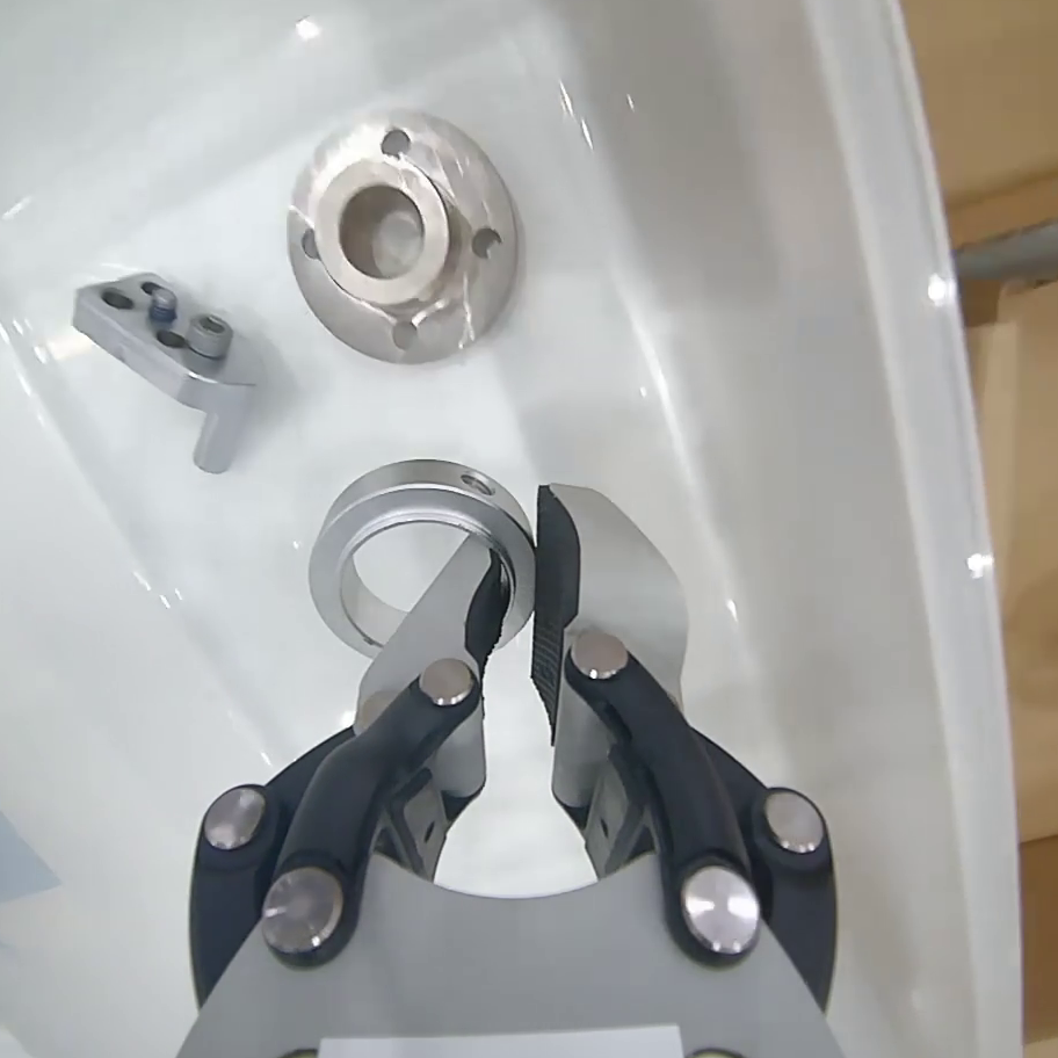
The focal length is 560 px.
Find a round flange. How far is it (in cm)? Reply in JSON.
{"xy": [324, 262], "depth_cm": 13.5}
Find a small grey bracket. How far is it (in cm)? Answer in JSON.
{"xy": [162, 343], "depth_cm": 13.7}
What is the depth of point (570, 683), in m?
0.083
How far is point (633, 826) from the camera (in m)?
0.073
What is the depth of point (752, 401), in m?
0.154
